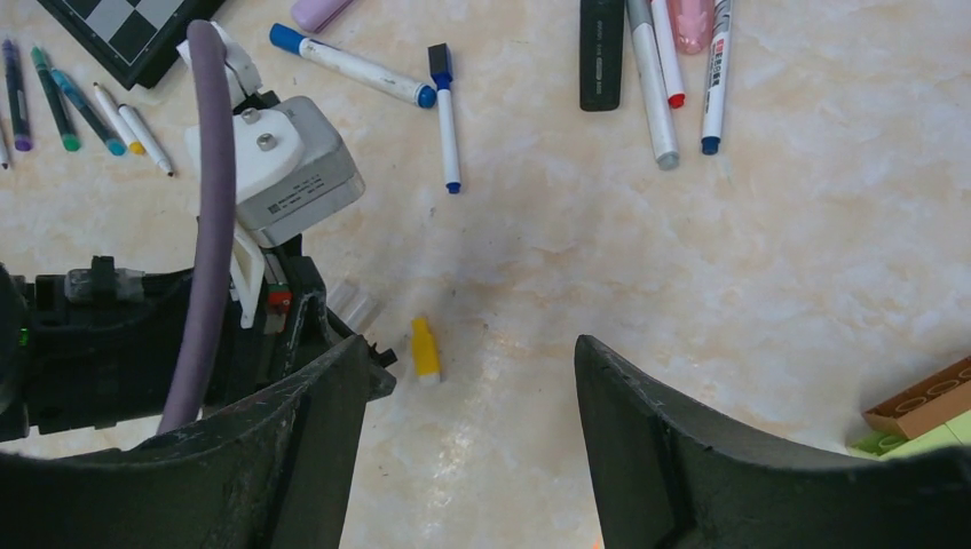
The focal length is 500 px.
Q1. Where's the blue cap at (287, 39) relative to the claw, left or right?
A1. left

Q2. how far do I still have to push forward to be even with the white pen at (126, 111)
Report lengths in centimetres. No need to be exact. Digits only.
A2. 28

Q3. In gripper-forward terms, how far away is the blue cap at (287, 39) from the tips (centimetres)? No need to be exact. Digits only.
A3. 29

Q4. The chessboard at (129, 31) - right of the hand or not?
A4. no

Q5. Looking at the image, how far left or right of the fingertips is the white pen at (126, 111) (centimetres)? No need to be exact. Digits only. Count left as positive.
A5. +28

